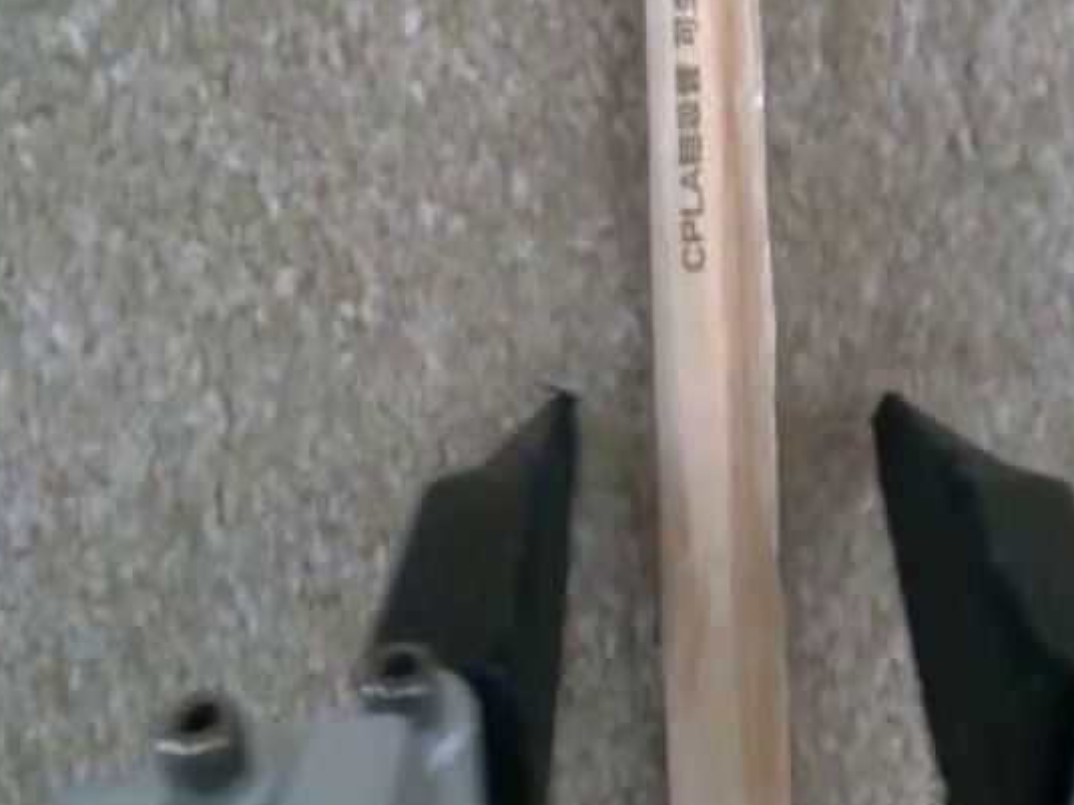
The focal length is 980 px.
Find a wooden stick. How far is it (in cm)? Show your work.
Position in the image: (707, 163)
Edges: (654, 438), (774, 434)
Apparent size = sqrt((774 - 654)**2 + (438 - 434)**2) = 120 px
True size ~ 1.5 cm
Depth = focal length * true size / apparent size = 980 * 1.5 / 120 = 12.2 cm
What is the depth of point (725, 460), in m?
0.117
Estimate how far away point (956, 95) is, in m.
0.135
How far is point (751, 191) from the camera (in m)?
0.121
